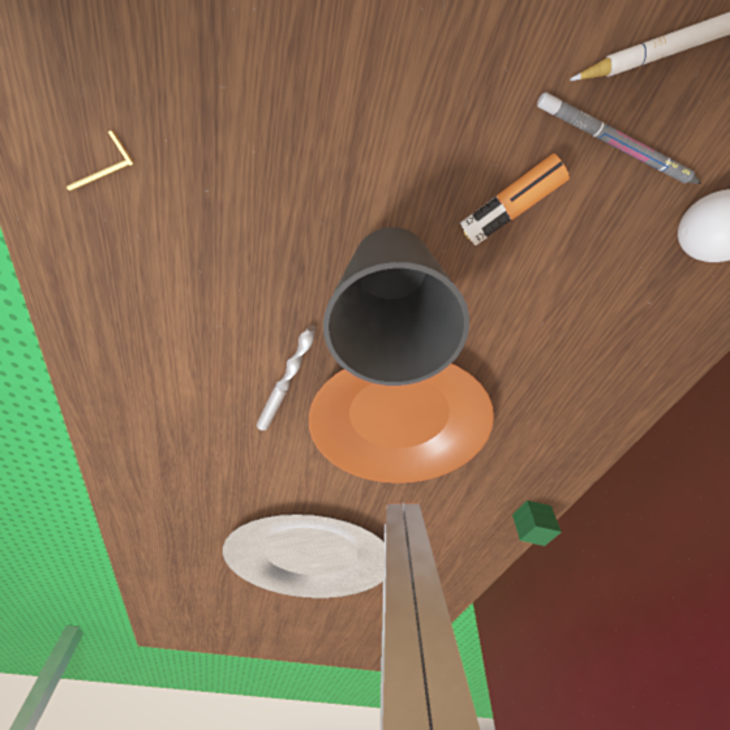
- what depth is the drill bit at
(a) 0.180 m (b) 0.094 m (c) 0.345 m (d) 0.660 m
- (c) 0.345 m
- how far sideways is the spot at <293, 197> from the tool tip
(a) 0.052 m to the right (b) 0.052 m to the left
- (b) 0.052 m to the left
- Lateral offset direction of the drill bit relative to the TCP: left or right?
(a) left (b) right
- (a) left
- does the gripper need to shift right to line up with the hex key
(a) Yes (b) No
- (b) No
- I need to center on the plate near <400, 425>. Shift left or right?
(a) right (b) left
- (a) right
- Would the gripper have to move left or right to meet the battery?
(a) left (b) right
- (b) right
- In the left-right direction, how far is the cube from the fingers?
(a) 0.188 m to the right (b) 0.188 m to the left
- (a) 0.188 m to the right
